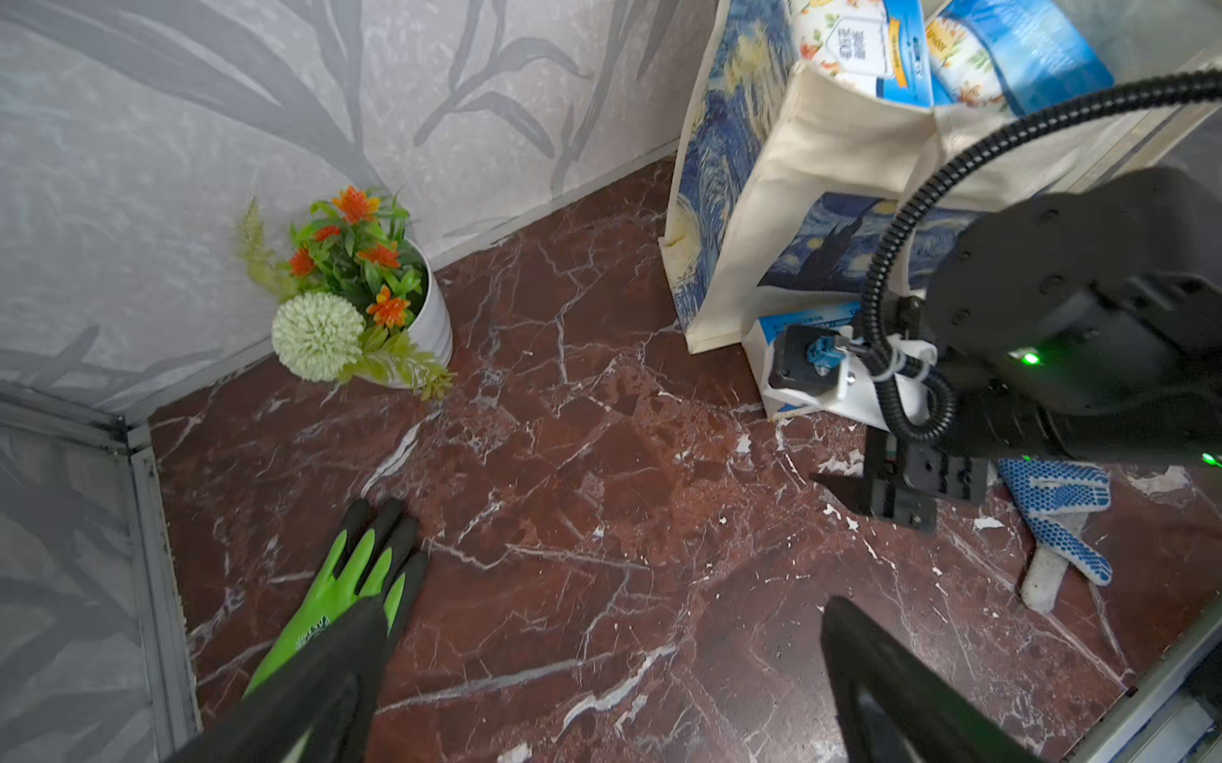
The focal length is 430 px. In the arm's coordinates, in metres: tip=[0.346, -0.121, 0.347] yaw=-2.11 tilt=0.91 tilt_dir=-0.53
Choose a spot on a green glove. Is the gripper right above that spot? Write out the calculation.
Green glove: at (350, 578)
Spot straight below the gripper: (612, 601)
Offset right in the image ≈ -0.238 m
Offset up in the image ≈ 0.017 m
Image right, in the arm's axes = (cos(yaw), sin(yaw)) = (cos(-2.11), sin(-2.11)) = (-0.513, -0.858)
Image up, in the arm's axes = (-sin(yaw), cos(yaw)) = (0.858, -0.513)
Move = offset right * image right + offset up * image up = -0.238 * (-0.513, -0.858) + 0.017 * (0.858, -0.513) = (0.137, 0.195) m
Goal = tip + move = (0.346, -0.121) + (0.137, 0.195) = (0.483, 0.074) m
Length of the move = sqrt(0.137^2 + 0.195^2) = 0.238 m
Lined up (within 0.02 m)? 0.238 >= 0.02, so no
